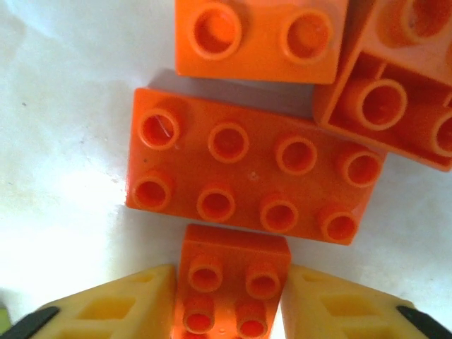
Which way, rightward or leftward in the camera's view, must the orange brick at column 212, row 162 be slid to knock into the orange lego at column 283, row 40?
rightward

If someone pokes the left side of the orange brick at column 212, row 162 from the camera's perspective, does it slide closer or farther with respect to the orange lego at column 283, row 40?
closer

